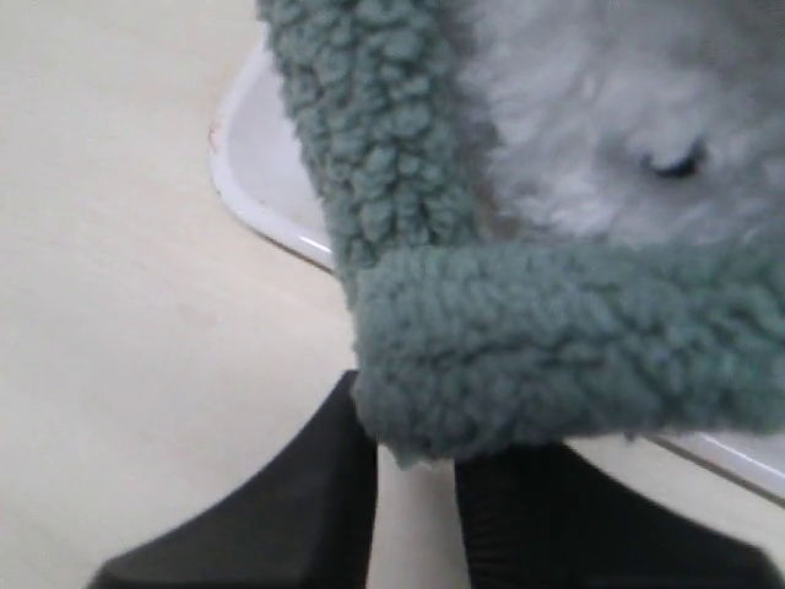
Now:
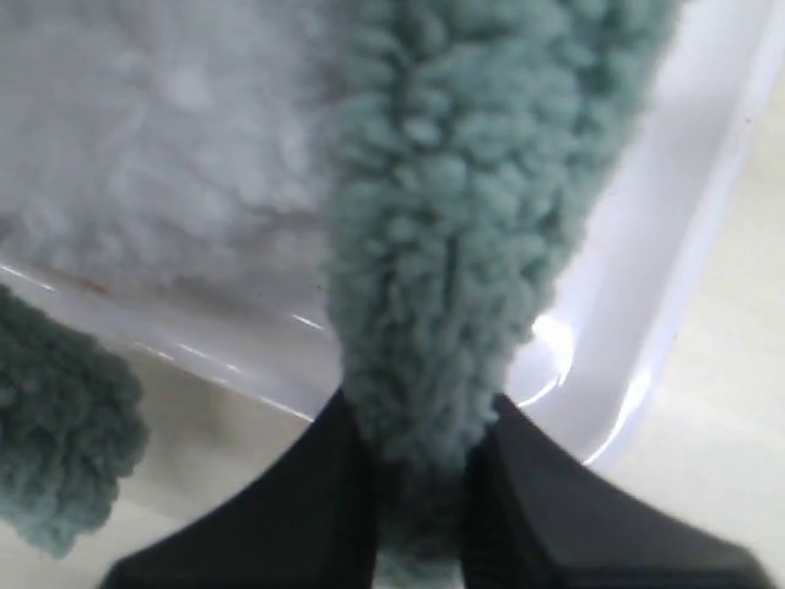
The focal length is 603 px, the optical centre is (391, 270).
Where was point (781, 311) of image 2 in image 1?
out of view
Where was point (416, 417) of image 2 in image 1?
moved
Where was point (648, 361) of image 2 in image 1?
out of view
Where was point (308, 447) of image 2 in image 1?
on the gripper
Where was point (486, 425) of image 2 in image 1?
on the gripper
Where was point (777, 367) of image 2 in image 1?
out of view
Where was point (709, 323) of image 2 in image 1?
out of view
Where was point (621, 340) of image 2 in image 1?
out of view
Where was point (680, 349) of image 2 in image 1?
out of view
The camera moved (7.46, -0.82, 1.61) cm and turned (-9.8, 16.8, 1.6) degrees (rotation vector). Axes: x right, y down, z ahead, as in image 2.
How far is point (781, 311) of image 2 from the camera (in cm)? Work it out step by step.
Same point in image 1: out of view, so can't triangulate
Depth by eye ≈ 15.7 cm
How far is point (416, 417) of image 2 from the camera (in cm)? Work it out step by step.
Same point in image 1: it moved, so can't triangulate
Depth by eye ≈ 8.0 cm
